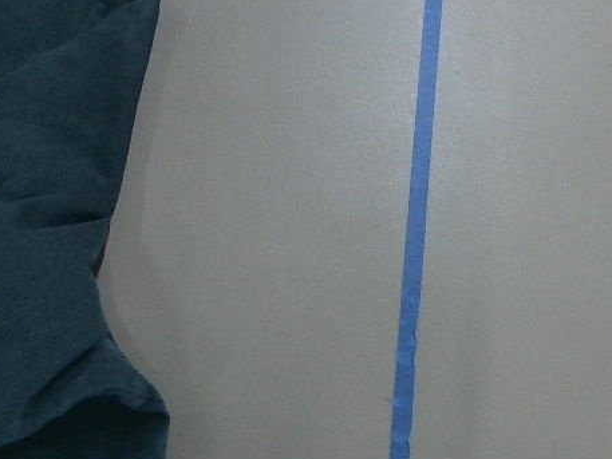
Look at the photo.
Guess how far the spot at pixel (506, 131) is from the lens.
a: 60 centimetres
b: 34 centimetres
b

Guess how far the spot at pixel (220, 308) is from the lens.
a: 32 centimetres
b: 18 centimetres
a

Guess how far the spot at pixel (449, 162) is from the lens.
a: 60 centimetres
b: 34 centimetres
b

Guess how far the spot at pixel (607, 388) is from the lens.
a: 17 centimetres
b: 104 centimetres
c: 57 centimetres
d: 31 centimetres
d

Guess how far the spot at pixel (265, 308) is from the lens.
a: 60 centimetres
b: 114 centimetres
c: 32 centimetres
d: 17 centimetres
c

